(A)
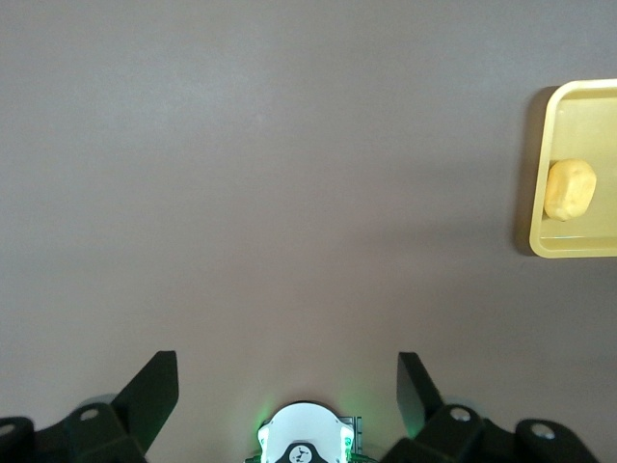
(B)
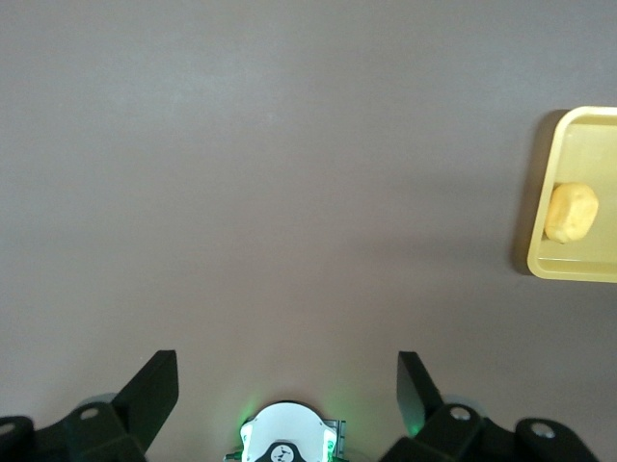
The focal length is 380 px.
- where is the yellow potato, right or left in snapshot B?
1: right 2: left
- 1
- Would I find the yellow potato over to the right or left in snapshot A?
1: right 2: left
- 1
